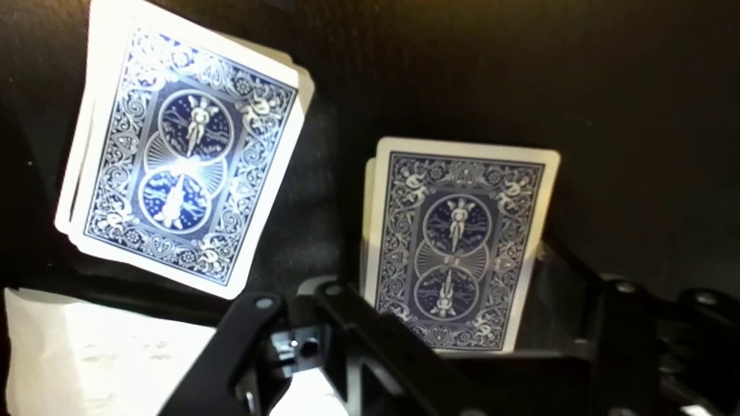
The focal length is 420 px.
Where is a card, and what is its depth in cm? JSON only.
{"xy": [461, 194], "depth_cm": 14.3}
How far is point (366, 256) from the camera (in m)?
0.153
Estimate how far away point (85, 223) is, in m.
0.154
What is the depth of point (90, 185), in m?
0.149
